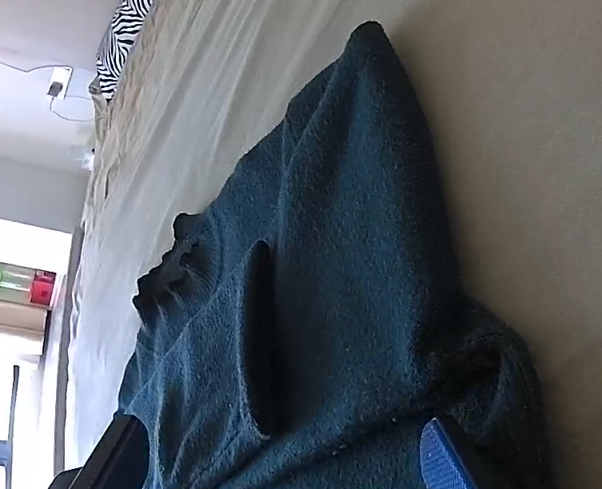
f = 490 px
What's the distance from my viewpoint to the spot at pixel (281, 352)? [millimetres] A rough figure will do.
226mm
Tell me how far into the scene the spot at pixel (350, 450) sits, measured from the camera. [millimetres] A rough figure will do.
175mm
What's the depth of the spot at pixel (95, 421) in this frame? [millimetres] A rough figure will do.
648mm
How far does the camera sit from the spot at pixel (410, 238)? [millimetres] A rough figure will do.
164mm
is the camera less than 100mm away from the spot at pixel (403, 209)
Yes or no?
no
